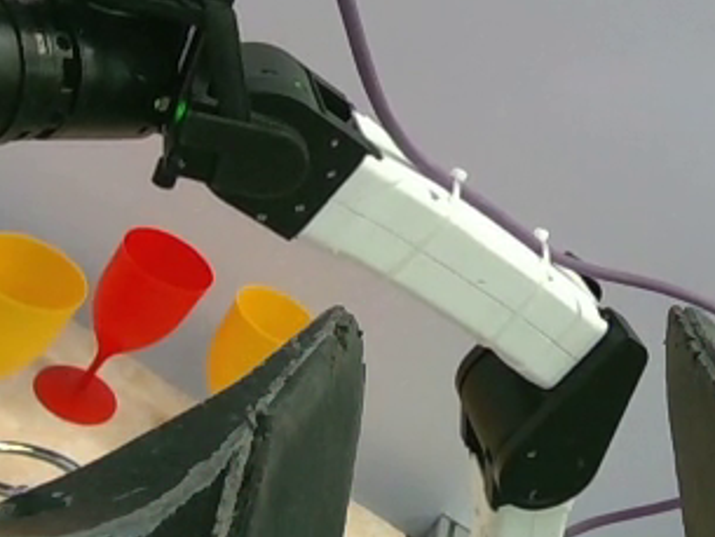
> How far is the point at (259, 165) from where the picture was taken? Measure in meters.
about 0.389 m
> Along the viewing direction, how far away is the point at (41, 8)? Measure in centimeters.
about 36.2 cm
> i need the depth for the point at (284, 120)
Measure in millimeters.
about 394 mm
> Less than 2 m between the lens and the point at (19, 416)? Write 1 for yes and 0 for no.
1
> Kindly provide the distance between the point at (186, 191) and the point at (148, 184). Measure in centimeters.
about 4.0 cm
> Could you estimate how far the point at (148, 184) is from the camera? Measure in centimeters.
about 97.3 cm
